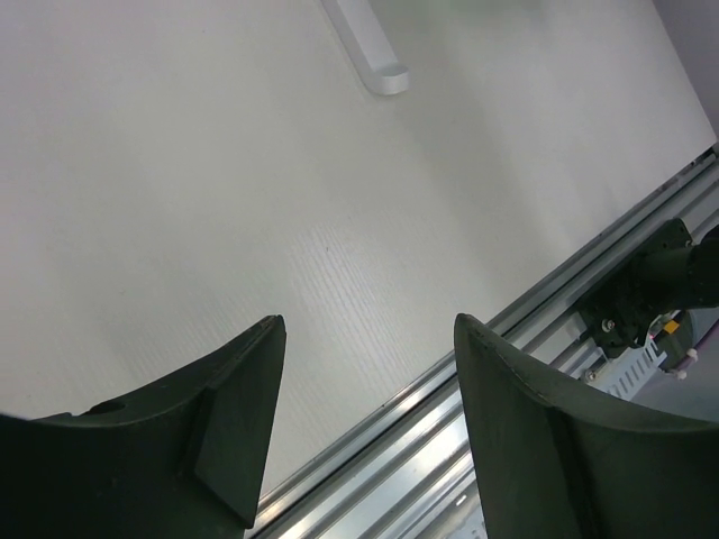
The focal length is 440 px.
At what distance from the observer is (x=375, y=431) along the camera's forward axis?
338 mm

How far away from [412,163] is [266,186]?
0.428ft

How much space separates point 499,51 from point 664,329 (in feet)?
1.147

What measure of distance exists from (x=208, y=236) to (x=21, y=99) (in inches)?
5.48

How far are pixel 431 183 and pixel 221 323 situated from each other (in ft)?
0.693

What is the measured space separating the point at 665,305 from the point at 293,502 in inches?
15.45

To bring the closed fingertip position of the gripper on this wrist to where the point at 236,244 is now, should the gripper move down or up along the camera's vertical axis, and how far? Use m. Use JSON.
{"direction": "up", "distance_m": 0.038}

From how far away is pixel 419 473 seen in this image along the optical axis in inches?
13.57

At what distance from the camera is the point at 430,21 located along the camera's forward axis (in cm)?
41.0

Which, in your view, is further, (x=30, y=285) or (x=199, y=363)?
(x=30, y=285)

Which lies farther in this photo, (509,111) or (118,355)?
(509,111)

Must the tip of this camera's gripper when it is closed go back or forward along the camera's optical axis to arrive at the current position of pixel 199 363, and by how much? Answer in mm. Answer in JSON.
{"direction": "back", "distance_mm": 48}

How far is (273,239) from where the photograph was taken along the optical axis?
32.4cm

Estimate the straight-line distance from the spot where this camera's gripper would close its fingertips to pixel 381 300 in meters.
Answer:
0.203

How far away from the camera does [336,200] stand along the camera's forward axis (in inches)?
13.70

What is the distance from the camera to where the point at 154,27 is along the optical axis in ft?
1.018

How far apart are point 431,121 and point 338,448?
286mm

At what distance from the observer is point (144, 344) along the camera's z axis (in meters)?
0.282

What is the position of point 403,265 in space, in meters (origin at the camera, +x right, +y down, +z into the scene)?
(0.032, -0.004, 0.364)

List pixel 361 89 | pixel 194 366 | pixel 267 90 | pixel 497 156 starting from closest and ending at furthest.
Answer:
pixel 194 366 < pixel 267 90 < pixel 361 89 < pixel 497 156

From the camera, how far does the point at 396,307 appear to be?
0.357m

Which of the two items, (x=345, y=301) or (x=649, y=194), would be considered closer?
(x=345, y=301)

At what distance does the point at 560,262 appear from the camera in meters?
0.436

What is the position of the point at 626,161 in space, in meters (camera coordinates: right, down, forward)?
(0.299, -0.125, 0.497)

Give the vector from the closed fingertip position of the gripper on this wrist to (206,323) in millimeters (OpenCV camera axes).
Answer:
(-109, 17, 149)

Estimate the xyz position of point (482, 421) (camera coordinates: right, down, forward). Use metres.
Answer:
(0.030, 0.039, 0.112)

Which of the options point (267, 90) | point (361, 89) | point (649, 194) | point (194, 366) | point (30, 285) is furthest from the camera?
point (649, 194)
